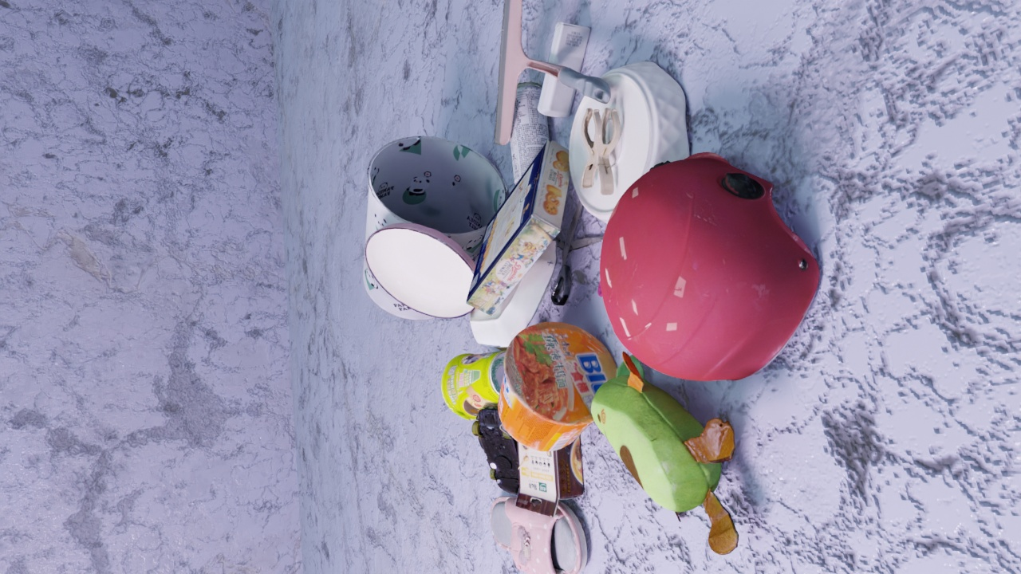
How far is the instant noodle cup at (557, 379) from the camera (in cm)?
95.8
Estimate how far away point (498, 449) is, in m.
1.113
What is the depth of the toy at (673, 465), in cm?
78.8
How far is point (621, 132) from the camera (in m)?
0.871
